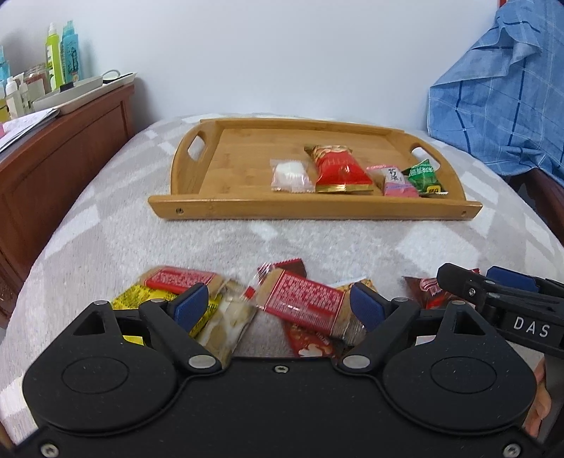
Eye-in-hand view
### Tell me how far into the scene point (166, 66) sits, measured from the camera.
53.6 centimetres

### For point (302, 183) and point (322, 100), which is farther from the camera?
Point (322, 100)

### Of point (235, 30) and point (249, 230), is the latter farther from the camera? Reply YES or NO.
NO

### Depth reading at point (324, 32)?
51.5 centimetres

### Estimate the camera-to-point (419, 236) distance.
25.3 centimetres

